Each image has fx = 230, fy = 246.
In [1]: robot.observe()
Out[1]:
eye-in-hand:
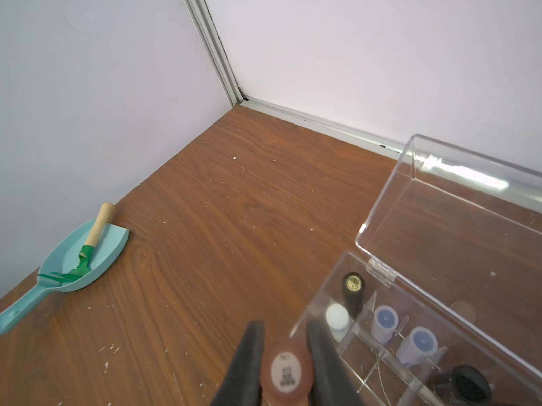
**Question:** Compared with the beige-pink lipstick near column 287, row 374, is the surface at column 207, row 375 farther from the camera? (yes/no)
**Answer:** Yes.

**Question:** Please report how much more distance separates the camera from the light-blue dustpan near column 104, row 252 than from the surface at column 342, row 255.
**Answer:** Approx. 12.7 cm.

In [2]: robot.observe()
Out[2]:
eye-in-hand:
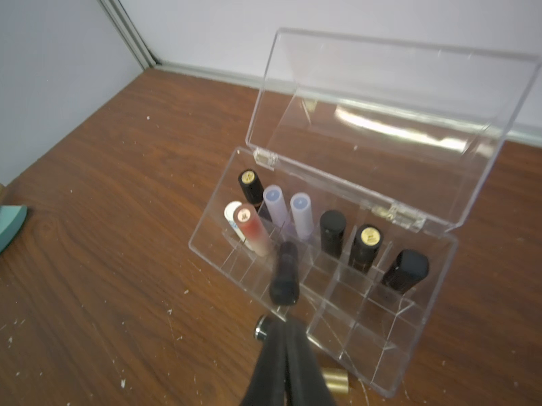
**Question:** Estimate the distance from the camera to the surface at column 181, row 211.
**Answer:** Approx. 33.1 cm.

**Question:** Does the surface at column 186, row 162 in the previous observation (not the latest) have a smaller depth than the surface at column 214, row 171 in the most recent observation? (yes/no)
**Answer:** No.

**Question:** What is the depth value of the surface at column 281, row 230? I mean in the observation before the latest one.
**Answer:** Approx. 35.3 cm.

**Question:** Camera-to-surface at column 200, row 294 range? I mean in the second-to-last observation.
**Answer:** Approx. 32.5 cm.

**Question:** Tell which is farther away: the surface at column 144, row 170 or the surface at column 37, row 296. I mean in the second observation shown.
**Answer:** The surface at column 144, row 170.

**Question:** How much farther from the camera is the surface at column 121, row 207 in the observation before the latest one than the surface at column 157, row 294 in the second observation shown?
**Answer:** 23.4 cm.

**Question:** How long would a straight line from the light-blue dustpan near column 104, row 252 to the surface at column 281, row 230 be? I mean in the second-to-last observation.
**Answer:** Approx. 34.2 cm.

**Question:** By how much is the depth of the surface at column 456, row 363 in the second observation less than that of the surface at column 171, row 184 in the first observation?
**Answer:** 32.2 cm.

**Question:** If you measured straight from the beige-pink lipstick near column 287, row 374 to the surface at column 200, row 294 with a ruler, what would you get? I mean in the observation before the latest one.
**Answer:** Approx. 28.3 cm.

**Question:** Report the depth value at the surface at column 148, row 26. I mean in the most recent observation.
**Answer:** Approx. 52.5 cm.

